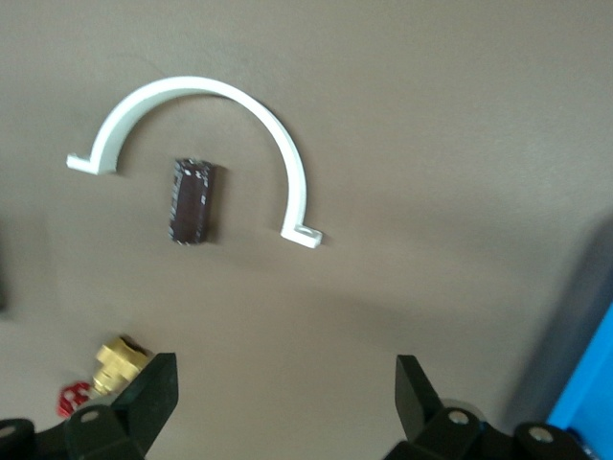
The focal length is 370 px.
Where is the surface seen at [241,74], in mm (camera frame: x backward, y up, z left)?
(-273, 118, 50)

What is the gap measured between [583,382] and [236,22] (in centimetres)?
36.4

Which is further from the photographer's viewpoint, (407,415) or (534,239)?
(534,239)

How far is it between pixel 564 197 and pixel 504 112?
0.078 meters

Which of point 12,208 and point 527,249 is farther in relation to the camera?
point 12,208

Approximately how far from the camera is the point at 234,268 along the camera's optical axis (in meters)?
0.310

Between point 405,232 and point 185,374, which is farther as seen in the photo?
point 185,374

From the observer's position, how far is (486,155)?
0.886ft

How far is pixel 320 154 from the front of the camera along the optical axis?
0.922 feet

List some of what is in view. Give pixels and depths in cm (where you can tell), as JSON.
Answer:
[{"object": "white half-ring", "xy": [203, 84]}, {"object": "brass fitting", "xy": [119, 361], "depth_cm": 31.6}]

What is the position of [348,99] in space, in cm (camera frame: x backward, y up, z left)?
(-27.0, 9.8, -2.8)

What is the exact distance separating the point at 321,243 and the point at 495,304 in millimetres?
148

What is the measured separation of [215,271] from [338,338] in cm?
11.8

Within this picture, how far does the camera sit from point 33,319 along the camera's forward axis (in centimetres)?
34.0

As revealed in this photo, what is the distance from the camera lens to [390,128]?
0.893ft

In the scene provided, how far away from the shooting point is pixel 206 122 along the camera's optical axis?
0.284m

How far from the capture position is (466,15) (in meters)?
0.251

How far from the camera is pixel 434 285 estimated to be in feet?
0.972
